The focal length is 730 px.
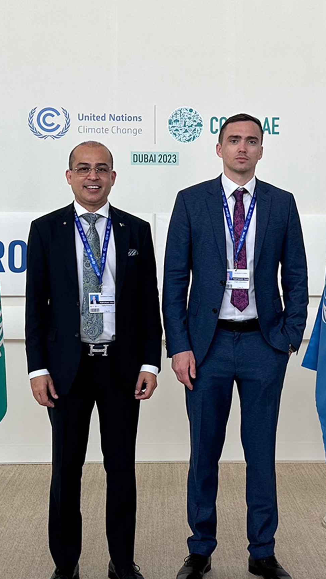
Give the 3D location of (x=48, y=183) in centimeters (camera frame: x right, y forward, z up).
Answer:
(-70, 446, 65)

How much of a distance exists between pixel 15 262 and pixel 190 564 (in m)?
2.24

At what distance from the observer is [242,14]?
439cm

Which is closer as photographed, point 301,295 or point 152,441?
point 301,295

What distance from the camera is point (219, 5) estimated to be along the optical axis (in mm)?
4378

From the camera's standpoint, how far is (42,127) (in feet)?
14.5

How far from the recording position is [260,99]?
4.45 m

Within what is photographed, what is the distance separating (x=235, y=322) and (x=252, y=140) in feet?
2.32

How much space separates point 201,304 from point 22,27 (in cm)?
244

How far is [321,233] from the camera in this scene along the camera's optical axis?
14.8ft

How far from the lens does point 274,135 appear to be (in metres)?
4.48

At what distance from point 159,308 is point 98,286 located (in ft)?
1.03

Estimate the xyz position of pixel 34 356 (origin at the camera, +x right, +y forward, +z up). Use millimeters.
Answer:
(-484, 2739, -251)

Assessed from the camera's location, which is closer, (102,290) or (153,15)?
(102,290)

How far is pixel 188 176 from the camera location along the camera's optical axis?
14.7 feet

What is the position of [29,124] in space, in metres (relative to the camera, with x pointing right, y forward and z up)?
(-0.81, 4.43, 1.01)

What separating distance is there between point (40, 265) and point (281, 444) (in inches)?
98.6

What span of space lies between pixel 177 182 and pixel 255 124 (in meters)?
1.68

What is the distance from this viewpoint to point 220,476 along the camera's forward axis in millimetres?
4321

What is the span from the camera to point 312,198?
4523mm
